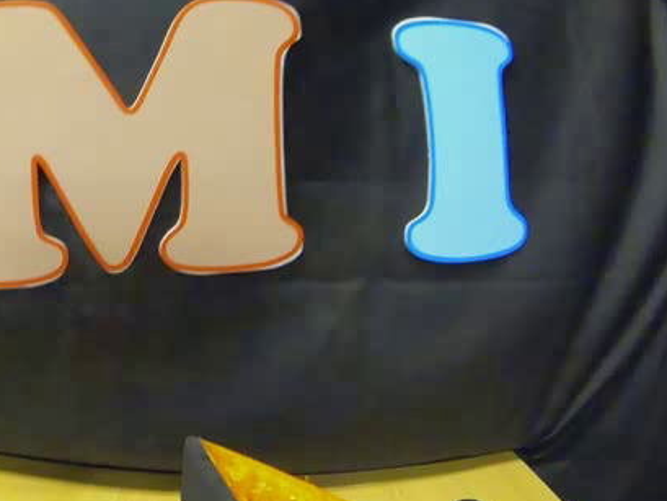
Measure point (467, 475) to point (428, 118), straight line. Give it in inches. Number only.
23.6
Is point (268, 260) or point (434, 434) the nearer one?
point (268, 260)
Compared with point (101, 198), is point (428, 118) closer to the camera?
no
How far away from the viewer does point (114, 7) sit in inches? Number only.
17.0
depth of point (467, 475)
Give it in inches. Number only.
30.2
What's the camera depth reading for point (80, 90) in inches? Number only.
16.2
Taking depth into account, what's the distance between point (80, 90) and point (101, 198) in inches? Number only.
4.7
